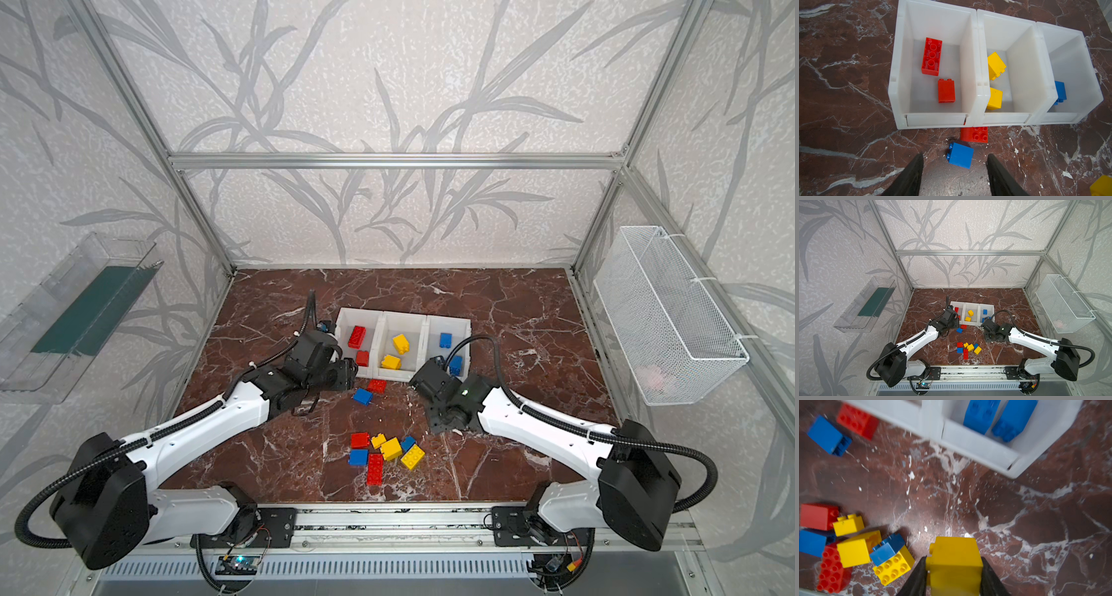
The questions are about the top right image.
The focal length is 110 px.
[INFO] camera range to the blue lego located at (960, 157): 19.1 centimetres
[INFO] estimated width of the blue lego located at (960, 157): 4.2 centimetres
